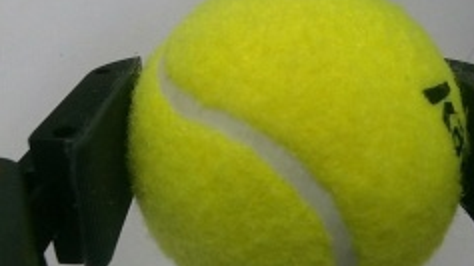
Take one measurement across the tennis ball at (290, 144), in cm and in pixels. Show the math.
Actual size ≈ 6.7 cm
Edge pixels: (131, 144), (465, 144)
Size in pixels = 465 - 131 = 334 px
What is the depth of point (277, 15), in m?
0.079
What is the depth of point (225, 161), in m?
0.075
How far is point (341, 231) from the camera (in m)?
0.075
